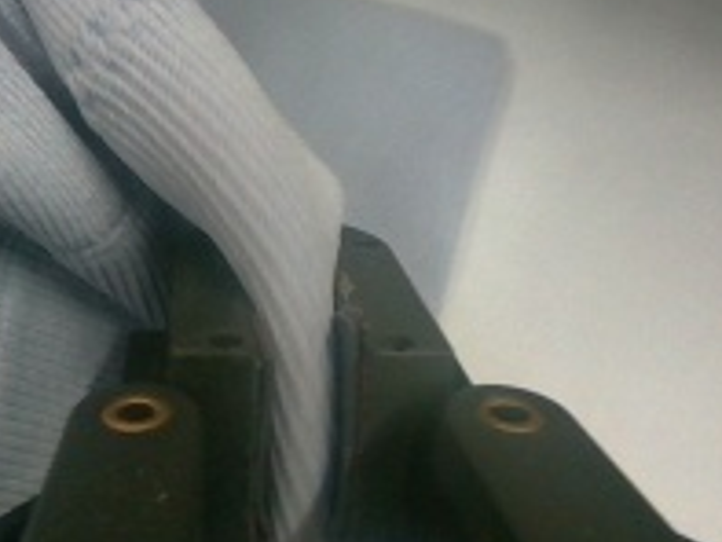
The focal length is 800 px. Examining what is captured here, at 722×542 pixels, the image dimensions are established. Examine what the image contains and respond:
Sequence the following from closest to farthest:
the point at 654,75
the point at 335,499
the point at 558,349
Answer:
the point at 335,499 → the point at 558,349 → the point at 654,75

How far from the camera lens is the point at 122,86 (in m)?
0.089

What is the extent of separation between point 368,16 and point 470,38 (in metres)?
0.021

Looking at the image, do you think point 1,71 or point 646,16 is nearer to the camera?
point 1,71

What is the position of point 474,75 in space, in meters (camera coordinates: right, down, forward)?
(0.022, -0.039, 0.166)

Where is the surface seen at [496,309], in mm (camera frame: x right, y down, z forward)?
(23, 7, 150)

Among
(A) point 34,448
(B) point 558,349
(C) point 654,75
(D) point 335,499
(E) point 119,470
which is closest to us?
(E) point 119,470

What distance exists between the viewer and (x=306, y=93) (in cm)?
15.5

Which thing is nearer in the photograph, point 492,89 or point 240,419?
point 240,419

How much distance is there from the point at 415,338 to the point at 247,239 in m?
0.022

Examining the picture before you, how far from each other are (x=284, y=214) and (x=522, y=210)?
7.5 cm

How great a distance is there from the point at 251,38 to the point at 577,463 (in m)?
0.114

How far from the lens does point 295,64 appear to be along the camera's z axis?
157 millimetres

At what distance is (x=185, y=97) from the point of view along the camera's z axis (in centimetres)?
9.0

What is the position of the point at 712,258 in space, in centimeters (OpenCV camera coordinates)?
(6.3, -0.2, 16.1)

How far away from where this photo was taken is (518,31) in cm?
17.2

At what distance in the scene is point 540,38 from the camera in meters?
0.172

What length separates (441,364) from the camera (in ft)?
0.272

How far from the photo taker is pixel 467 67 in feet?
0.544

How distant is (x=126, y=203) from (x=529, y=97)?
3.69 inches

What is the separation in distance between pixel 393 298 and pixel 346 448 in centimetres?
1.9

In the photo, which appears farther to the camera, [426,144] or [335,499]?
[426,144]

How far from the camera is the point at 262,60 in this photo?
156mm
